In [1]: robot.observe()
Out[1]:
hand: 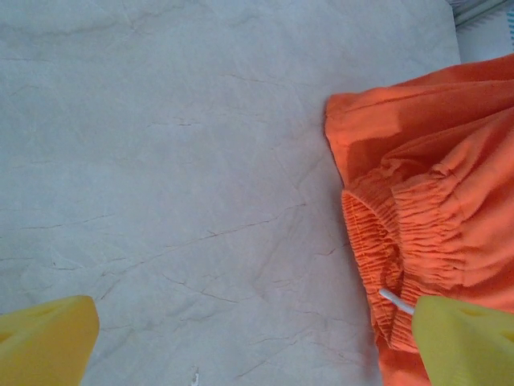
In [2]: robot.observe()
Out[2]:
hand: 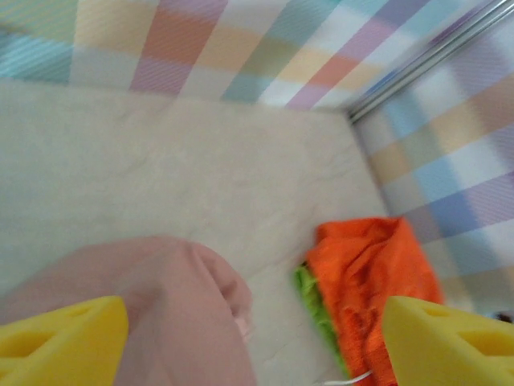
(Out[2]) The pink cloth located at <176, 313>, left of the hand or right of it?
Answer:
left
